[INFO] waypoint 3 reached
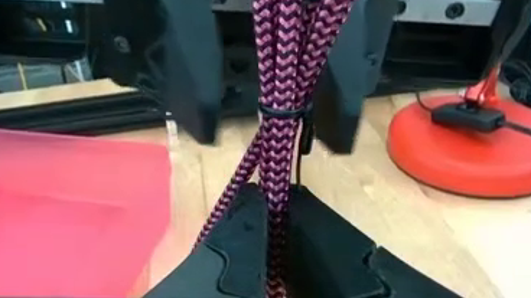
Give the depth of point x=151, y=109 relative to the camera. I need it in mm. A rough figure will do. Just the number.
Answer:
556
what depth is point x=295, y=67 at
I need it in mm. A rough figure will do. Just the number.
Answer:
88
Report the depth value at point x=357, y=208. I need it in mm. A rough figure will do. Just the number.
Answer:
407
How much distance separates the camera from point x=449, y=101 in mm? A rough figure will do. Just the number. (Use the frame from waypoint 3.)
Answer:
476
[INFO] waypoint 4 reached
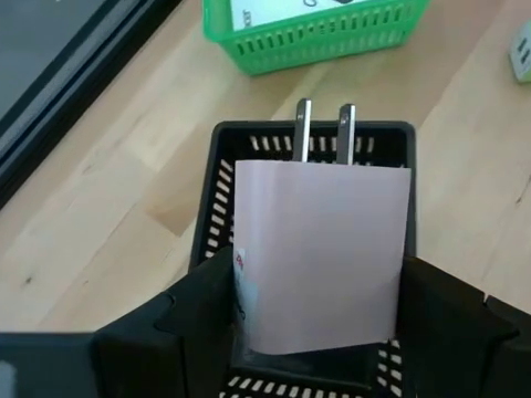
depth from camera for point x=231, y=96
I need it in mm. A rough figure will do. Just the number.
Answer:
272
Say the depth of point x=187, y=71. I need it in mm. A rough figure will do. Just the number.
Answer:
287
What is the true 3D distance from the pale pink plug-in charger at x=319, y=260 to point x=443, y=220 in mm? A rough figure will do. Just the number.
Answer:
165
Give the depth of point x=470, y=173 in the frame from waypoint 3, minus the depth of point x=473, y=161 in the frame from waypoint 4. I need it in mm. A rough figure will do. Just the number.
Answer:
179
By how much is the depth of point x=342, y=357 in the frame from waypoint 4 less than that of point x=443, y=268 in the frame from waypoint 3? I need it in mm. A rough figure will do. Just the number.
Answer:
148
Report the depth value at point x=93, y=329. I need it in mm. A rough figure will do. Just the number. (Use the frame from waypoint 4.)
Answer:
229
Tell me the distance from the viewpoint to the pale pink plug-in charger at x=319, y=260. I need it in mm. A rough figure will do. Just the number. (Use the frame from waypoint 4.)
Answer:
82
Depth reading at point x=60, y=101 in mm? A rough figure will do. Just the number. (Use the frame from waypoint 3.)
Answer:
590
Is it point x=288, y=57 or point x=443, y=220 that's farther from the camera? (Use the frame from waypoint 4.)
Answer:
point x=288, y=57
